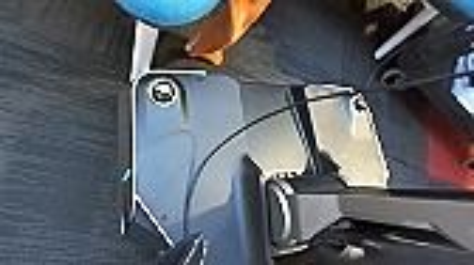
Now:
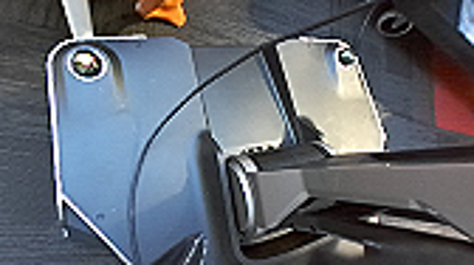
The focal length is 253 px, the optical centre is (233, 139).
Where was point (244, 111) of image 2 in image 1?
[275, 141]
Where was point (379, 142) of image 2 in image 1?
[382, 179]
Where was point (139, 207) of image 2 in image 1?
[193, 213]
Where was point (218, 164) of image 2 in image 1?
[260, 185]
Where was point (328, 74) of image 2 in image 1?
[345, 118]
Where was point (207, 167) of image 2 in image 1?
[249, 186]
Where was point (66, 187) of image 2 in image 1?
[139, 190]
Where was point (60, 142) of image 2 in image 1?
[137, 152]
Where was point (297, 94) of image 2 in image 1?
[319, 132]
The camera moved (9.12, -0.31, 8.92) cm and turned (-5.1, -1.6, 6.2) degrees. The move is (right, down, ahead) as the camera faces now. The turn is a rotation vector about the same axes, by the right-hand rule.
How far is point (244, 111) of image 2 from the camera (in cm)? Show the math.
Match in image 1: (275, 141)
Lens distortion: small
With the camera's turn undone = (275, 141) rotated by (5.1, 1.6, -6.2) degrees = (281, 113)
Shift in x = 281 − 244 = 37 px
Pixels from centre = 281 − 233 = 48 px
Depth = (focal length × move right − pixels from centre × move ahead) / shift = (253 × 9.12 − 48 × 8.92) / 37 = (2307.36 − 428.16) / 37 = 1879.2 / 37 = 50.8 cm
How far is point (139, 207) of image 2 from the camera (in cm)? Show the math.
Match in image 1: (193, 213)
Lens distortion: small
With the camera's turn undone = (193, 213) rotated by (5.1, 1.6, -6.2) degrees = (208, 192)
Shift in x = 208 − 139 = 69 px
Pixels from centre = 208 − 233 = -25 px
Depth = (focal length × move right − pixels from centre × move ahead) / shift = (253 × 9.12 − (-25) × 8.92) / 69 = (2307.36 − (-223)) / 69 = 2530.36 / 69 = 36.7 cm
